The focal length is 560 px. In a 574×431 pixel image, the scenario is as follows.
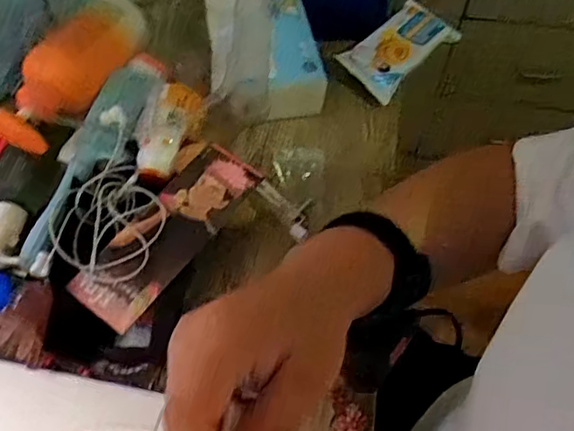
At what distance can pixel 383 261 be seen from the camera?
1.056ft

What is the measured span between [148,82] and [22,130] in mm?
122

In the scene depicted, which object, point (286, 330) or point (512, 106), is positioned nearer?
point (286, 330)

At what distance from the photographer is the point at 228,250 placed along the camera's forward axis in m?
0.485

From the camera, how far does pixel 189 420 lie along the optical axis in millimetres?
217

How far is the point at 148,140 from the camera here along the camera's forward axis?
529 mm

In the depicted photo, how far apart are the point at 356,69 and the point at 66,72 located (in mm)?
297

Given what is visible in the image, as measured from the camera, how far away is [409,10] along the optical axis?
0.651 m

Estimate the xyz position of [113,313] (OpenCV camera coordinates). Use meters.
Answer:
(-0.136, 0.077, 0.446)

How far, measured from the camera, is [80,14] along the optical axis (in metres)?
0.581

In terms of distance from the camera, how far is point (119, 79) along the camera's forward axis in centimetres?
54.4

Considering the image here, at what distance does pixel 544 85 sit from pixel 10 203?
897mm

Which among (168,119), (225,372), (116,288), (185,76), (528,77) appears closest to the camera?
(225,372)

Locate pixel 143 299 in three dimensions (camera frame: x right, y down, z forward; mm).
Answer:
(-113, 66, 449)

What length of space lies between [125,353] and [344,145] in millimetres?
310

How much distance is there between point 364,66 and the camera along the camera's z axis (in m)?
0.620

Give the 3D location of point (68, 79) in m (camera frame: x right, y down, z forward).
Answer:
(-0.210, -0.130, 0.549)

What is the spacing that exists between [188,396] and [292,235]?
29.8 centimetres

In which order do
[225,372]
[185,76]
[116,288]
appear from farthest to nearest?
[185,76], [116,288], [225,372]

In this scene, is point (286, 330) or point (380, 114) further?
point (380, 114)

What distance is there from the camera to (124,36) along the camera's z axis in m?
0.593

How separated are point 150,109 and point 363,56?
242mm

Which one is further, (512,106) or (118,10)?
(512,106)
